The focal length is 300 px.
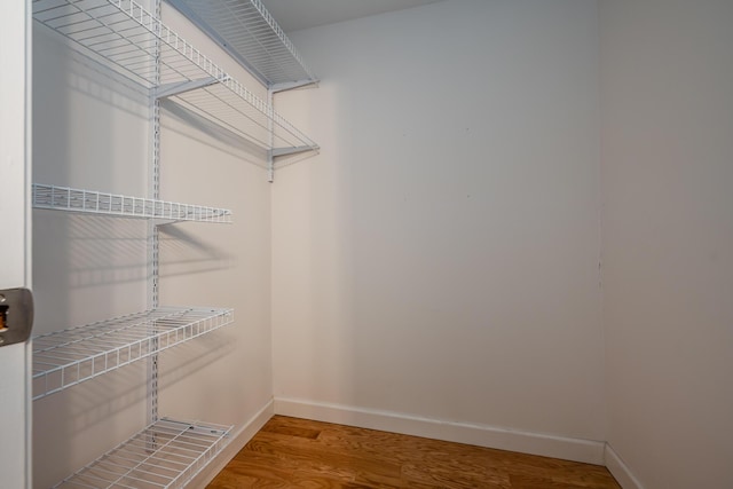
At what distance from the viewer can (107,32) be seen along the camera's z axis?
0.85m

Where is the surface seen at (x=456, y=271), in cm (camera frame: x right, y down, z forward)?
(46, 14, 153)

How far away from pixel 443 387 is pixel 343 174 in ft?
4.14

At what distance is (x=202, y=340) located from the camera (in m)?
1.23

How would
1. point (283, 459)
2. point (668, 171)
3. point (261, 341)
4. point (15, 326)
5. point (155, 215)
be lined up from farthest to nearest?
point (261, 341)
point (283, 459)
point (668, 171)
point (155, 215)
point (15, 326)

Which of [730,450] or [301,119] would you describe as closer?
[730,450]

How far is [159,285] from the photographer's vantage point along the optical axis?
1033 millimetres

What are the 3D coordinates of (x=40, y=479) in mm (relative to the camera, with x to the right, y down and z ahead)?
(-778, 560, 707)

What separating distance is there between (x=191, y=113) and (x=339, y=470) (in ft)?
5.35

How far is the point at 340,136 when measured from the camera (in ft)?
5.49

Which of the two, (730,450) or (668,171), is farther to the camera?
(668,171)

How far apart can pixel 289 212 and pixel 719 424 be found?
1841mm

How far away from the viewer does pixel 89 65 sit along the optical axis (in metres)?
0.82

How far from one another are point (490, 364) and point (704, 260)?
0.90m

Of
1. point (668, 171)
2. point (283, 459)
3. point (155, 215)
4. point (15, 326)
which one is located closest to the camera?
point (15, 326)

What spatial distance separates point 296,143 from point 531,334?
1.63m

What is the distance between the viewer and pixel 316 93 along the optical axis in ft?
5.61

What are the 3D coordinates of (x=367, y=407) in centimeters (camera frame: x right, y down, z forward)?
(0, 90, 163)

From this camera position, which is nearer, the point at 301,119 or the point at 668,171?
the point at 668,171

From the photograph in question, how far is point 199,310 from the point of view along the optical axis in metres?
1.06

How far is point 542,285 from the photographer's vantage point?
143 centimetres

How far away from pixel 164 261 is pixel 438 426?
4.84 ft

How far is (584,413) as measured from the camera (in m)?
1.37
